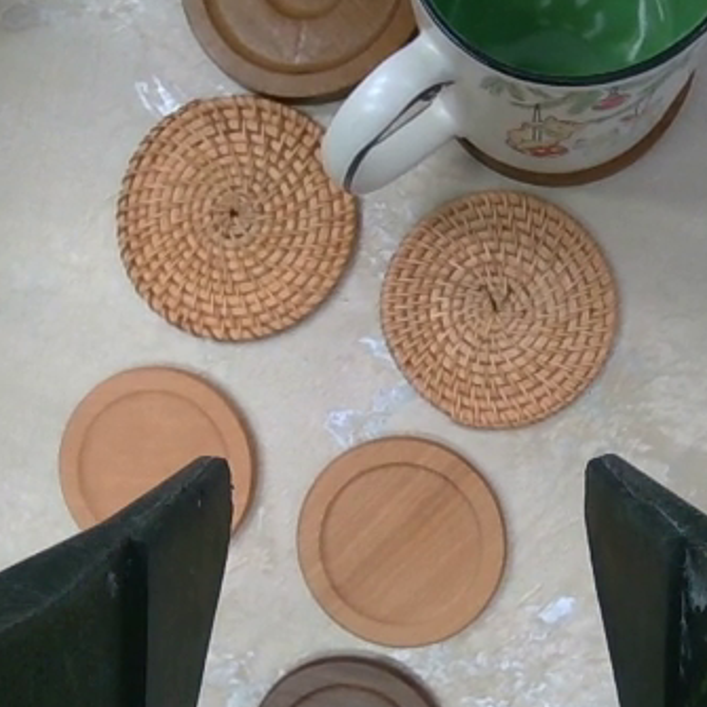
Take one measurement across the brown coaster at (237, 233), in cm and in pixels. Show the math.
Real span ~ 10.8 cm
Edge pixels: (179, 109), (285, 328)
Span in the image = sqrt((285 - 179)**2 + (328 - 109)**2) = 243 px
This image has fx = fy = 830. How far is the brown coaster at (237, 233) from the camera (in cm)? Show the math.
Distance = focal length * real span / span in the image = 830 * 10.8 / 243 = 36.9 cm
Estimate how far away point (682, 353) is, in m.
0.346
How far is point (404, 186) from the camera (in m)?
0.358
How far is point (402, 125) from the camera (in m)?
0.306
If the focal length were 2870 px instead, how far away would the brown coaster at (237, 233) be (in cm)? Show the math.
Distance = focal length * real span / span in the image = 2870 * 10.8 / 243 = 127.6 cm
